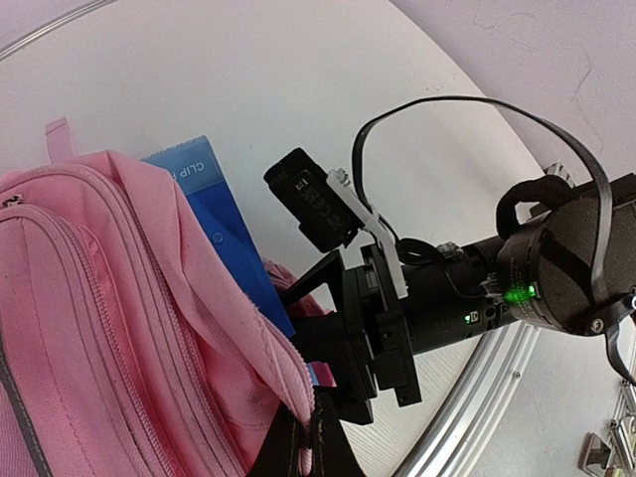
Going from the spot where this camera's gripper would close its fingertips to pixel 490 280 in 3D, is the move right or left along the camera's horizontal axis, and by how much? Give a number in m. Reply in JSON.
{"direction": "right", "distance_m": 0.098}

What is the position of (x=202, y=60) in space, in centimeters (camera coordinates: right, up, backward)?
(-13.6, 21.8, -37.8)

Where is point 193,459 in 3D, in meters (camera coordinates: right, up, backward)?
(-0.048, -0.094, -0.113)

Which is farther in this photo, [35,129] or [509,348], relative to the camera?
[509,348]

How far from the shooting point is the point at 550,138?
56.4cm

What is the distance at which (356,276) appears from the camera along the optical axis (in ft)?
0.609

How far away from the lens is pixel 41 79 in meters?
0.293

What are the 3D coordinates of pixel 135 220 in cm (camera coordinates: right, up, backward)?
(-7.7, 0.5, -13.6)

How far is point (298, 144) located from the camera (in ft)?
1.270

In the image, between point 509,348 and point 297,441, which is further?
point 509,348

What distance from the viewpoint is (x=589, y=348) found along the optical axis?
48.9 cm

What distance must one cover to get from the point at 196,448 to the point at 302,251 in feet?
0.813

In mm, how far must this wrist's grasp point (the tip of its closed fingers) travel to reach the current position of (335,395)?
79

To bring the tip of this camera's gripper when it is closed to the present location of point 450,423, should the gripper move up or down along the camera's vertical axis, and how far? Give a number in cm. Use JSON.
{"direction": "down", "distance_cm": 17.6}

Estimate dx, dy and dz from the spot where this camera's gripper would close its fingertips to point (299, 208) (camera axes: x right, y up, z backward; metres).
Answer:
(-0.005, 0.064, -0.075)

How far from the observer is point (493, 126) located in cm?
56.1

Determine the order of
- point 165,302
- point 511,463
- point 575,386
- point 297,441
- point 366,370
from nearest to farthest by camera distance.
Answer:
point 297,441 → point 165,302 → point 366,370 → point 511,463 → point 575,386

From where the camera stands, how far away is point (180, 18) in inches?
15.27

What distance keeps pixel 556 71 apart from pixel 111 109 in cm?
72.3

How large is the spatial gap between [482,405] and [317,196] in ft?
1.237

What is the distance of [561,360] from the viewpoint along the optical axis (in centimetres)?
44.3

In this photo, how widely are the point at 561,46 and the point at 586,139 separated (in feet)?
0.635

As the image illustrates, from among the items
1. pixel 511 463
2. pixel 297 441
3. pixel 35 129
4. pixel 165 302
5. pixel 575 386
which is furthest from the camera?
pixel 575 386

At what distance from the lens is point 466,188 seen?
0.471 m

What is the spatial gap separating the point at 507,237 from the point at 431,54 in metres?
0.541

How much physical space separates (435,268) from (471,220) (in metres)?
0.321

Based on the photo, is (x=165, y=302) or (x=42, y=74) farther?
(x=42, y=74)
